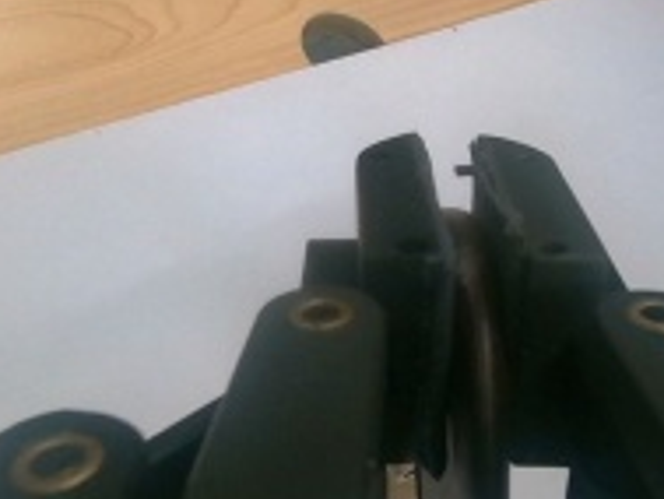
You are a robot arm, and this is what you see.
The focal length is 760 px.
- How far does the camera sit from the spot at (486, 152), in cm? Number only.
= 11.3
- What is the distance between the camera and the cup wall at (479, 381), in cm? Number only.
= 8.7
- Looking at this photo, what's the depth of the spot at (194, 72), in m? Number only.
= 0.355
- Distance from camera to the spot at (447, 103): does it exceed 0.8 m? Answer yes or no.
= No.
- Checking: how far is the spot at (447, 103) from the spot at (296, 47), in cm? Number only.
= 8.0
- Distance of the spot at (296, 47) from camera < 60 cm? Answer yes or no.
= Yes.
